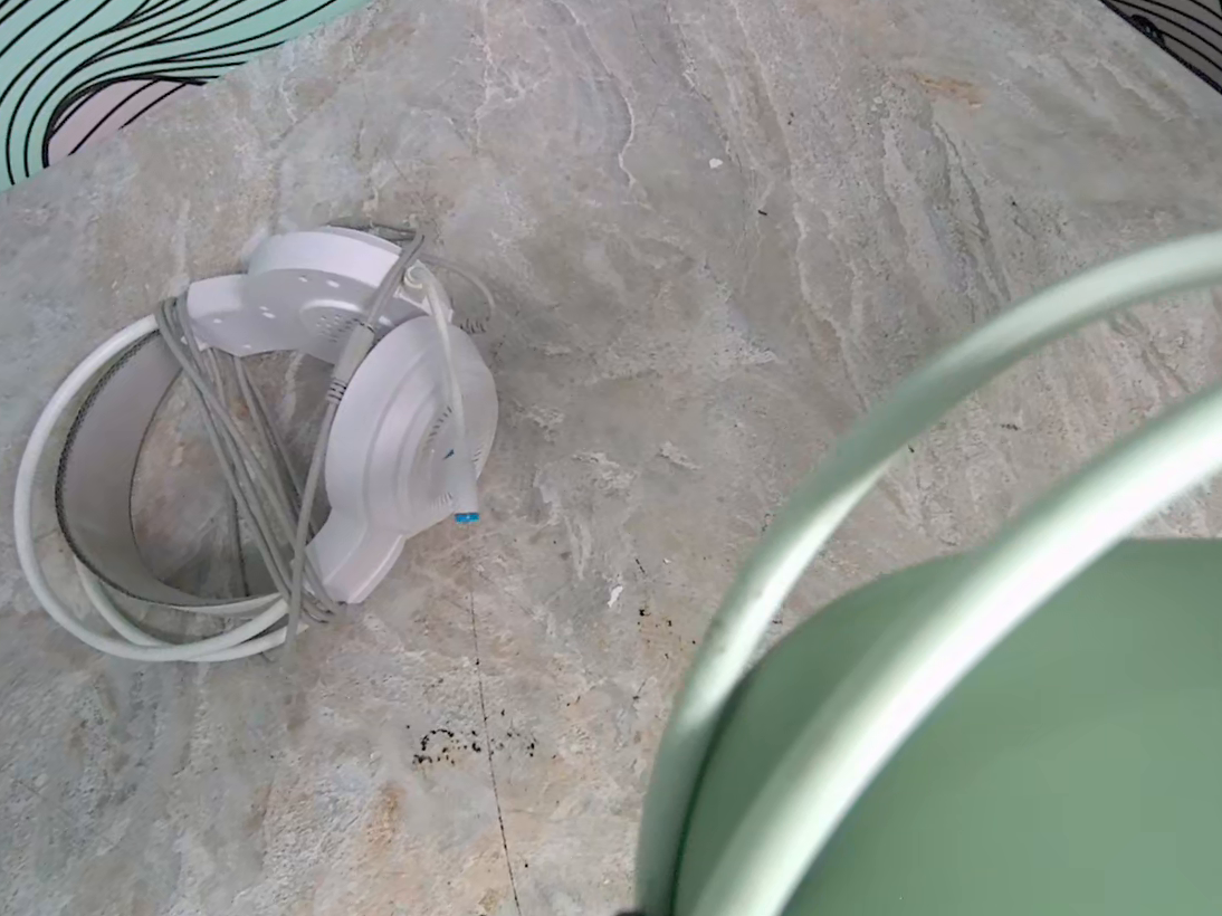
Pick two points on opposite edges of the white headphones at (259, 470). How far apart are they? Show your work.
Physical span ≈ 16.8 cm
Edges: (163, 307), (338, 605)
Span in pixels = √((338 - 163)² + (605 - 307)²) = 346 px
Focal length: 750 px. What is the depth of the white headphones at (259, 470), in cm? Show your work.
Distance from the camera = focal length · physical span / span in pixels = 750 · 16.8 / 346 = 36.4 cm
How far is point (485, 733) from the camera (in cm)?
36.1
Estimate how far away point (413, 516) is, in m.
0.34
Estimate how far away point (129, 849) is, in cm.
33.9
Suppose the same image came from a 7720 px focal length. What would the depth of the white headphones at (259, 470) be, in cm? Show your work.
Distance from the camera = focal length · physical span / span in pixels = 7720 · 16.8 / 346 = 374.8 cm
